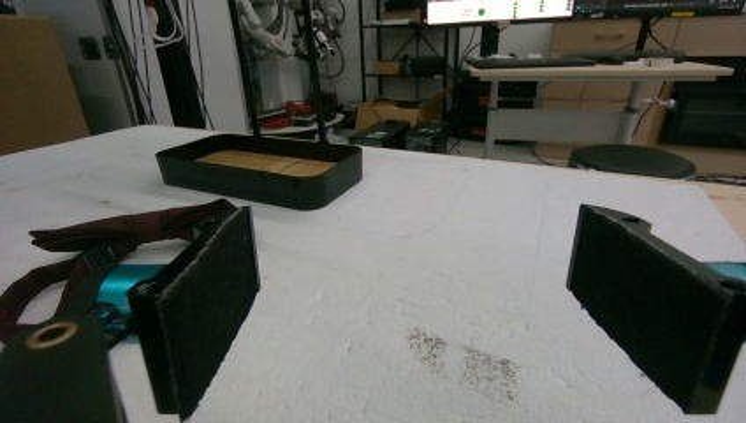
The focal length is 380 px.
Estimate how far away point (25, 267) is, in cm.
25.5
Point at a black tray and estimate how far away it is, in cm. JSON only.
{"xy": [301, 192], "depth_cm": 31.6}
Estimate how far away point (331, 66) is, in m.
3.359
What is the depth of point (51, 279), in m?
0.233
